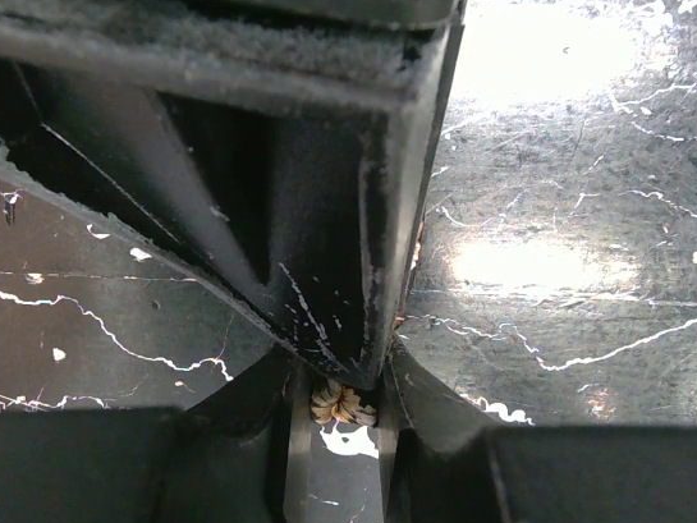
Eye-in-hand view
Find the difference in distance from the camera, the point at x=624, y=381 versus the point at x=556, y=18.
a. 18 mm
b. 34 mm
b. 34 mm
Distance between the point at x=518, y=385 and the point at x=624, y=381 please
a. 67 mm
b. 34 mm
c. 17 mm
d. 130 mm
b. 34 mm
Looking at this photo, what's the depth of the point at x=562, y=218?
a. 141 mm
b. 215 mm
a. 141 mm
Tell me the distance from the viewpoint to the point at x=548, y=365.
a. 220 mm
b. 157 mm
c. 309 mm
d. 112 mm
b. 157 mm
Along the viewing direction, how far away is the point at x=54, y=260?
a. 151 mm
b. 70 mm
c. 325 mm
a. 151 mm
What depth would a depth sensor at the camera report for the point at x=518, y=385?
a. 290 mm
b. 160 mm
b. 160 mm
